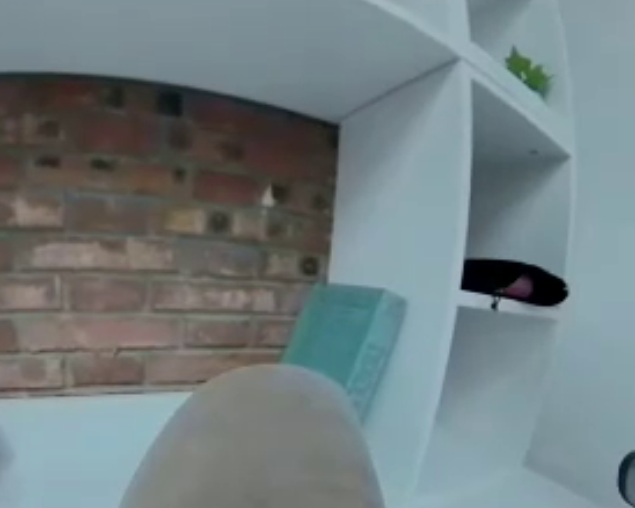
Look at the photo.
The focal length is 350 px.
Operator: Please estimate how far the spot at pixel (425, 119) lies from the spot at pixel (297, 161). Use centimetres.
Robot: 26 centimetres
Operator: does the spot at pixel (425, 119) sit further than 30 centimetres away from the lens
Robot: Yes
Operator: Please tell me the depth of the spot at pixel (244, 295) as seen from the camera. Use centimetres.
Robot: 57 centimetres
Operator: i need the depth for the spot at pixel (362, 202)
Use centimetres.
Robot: 51 centimetres
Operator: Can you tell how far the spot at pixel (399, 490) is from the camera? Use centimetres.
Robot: 35 centimetres
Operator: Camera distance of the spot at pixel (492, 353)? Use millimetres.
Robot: 574 millimetres
